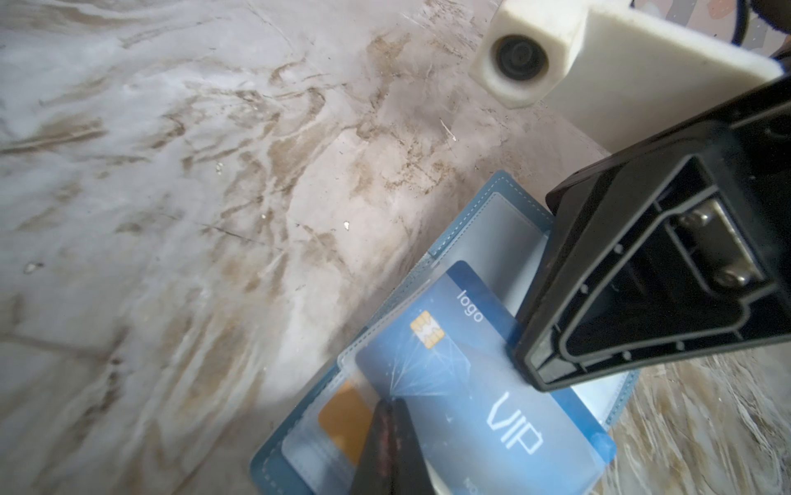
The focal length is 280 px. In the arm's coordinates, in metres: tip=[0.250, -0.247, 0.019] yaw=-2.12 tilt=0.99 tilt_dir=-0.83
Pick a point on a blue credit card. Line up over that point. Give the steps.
Blue credit card: pixel (466, 411)
Going straight down, the gripper lands at: (380, 414)
Gap right in the image ~ 0.022 m
Gap up in the image ~ 0.001 m
Image right, in the arm's axes = (cos(yaw), sin(yaw)) = (cos(-2.12), sin(-2.12)) = (-0.522, -0.853)
Image up, in the arm's axes = (-sin(yaw), cos(yaw)) = (0.853, -0.522)
Move = gap right * image right + gap up * image up = 0.022 * (-0.522, -0.853) + 0.001 * (0.853, -0.522) = (-0.011, -0.019) m
Goal = tip + move = (0.250, -0.247) + (-0.011, -0.019) = (0.239, -0.266) m
Distance to move = sqrt((-0.011)**2 + (-0.019)**2) = 0.022 m
Lined up before moving (within 0.02 m)? 0.022 >= 0.02, so no
